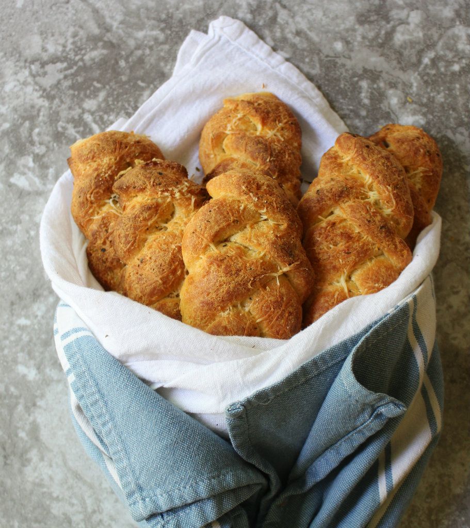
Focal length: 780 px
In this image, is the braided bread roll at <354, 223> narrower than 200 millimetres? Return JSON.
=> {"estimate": true}
